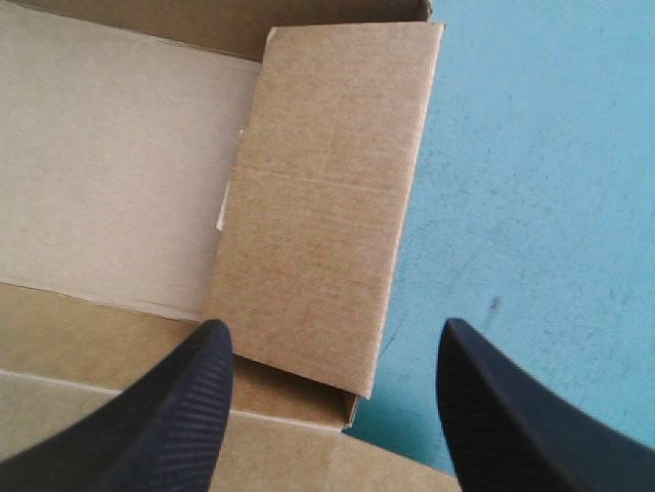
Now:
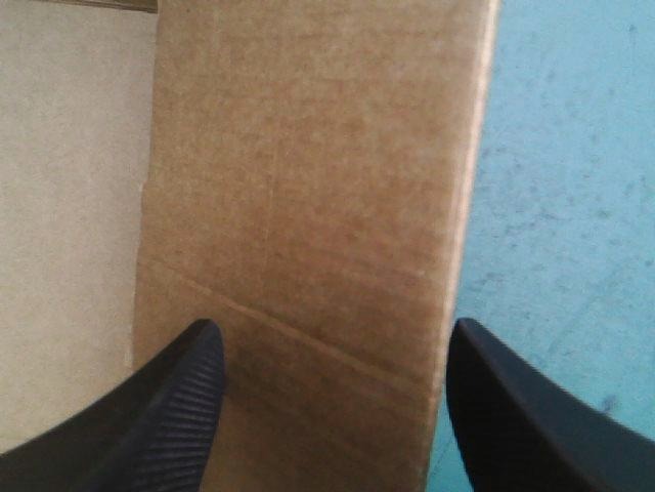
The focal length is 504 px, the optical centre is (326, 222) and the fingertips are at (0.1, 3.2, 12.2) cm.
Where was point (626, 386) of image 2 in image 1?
[506, 292]
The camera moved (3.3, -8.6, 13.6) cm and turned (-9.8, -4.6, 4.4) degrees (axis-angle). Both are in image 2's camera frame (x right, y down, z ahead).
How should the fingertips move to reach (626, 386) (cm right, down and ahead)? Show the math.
Match in image 1: (506, 292)
Lens distortion: small
Corrected for the turn = (506, 292) rotated by (9.8, 4.6, -4.4) degrees = (553, 190)
Shift in y = 190 - 386 = -196 px
Pixels from centre = 190 - 222 = -32 px
Depth = (focal length · move down - pixels from centre · move ahead) / shift = (504 · (-8.6) - (-32) · 13.6) / (-196) = (-4334.4 - (-435.2)) / (-196) = -3899.2 / (-196) = 19.9 cm
Right of the camera ≈ 11.7 cm
Down from the camera ≈ 6.4 cm
From the fingertips = (right, down, depth) - fingertips = (11.7, 6.4, 19.9) - (0.1, 3.2, 12.2) = (11.6, 3.2, 7.7) cm
Between the fingers? no
